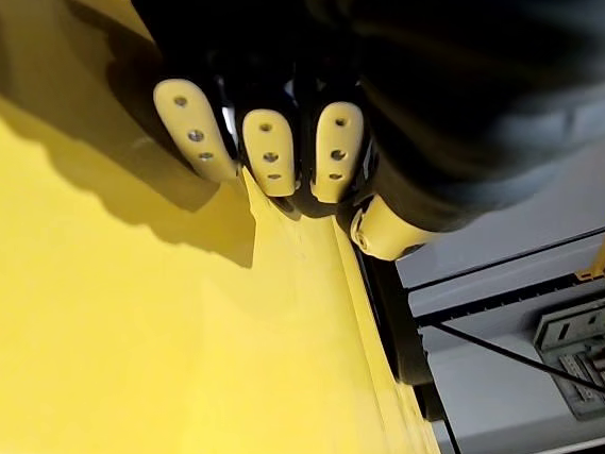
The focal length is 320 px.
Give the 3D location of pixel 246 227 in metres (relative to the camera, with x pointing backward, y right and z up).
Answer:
(-0.121, -0.021, 0.000)

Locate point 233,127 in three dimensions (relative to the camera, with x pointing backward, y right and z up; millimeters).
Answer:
(-96, -20, 29)

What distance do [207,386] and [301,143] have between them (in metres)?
0.069

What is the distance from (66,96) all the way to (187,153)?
0.098 ft

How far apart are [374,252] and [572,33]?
2.76 inches

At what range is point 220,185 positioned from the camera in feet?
0.371

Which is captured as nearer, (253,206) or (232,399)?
(232,399)

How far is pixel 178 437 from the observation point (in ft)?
0.200

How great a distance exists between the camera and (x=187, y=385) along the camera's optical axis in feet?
0.220

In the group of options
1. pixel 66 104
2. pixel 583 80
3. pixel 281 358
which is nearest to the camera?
pixel 583 80

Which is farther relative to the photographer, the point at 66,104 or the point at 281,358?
the point at 281,358

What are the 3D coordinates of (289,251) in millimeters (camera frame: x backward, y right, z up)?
(-152, -6, -12)

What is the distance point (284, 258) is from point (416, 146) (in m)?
0.093

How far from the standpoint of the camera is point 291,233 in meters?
0.164

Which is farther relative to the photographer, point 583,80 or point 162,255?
point 162,255

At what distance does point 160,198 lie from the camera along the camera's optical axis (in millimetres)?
84

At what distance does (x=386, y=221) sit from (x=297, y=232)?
0.089 meters

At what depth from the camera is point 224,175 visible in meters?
0.103

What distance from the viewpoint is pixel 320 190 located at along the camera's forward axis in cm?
10.5

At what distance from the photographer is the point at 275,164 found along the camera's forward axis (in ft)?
0.329

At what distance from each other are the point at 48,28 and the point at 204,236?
5.6 cm

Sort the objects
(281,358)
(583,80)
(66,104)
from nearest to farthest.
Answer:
(583,80), (66,104), (281,358)

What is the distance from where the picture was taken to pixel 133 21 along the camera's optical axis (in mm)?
102
